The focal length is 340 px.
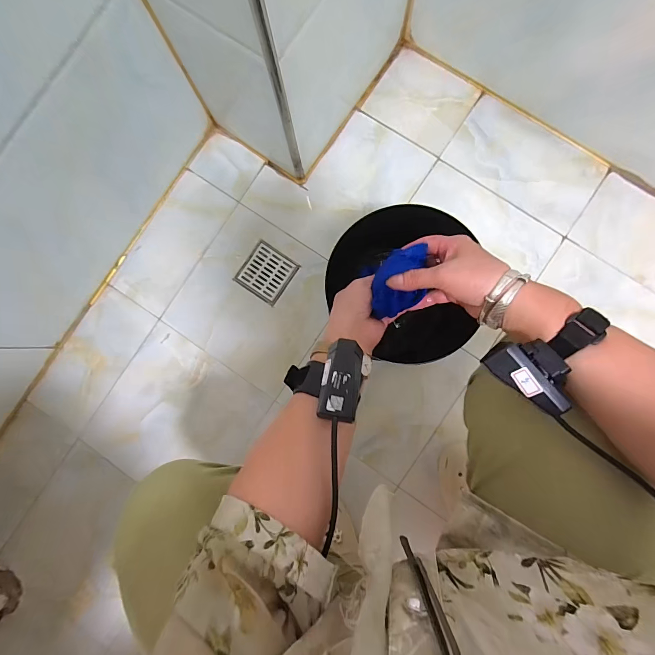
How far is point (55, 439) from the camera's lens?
0.692m

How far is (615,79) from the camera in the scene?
586 mm

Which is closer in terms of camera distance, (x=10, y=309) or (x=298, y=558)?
(x=298, y=558)

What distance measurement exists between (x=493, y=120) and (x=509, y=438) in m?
0.686

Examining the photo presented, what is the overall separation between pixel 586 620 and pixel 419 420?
53.2cm

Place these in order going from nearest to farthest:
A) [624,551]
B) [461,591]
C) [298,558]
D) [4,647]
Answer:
[461,591], [298,558], [624,551], [4,647]

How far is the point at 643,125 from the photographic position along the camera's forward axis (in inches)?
24.10

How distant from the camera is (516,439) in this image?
1.115 ft

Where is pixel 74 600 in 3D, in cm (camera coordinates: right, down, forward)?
(-52.3, 56.4, 69.3)

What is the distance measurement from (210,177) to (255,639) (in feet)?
2.481

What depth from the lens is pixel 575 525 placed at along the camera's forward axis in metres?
0.313

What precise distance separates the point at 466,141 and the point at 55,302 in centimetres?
89.8

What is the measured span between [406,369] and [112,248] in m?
0.645

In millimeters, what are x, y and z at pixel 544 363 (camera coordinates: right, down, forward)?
(177, 30, 274)

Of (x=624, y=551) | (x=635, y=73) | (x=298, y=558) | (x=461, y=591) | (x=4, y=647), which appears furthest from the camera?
(x=4, y=647)

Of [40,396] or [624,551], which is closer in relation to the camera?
[624,551]

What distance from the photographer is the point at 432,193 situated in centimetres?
69.9

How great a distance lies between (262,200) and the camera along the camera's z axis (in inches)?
28.62

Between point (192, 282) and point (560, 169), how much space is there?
31.93 inches

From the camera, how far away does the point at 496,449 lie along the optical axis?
0.354m

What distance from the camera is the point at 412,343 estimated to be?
0.622 meters

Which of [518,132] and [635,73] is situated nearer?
[635,73]

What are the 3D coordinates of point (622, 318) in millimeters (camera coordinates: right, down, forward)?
(611, -19, 695)
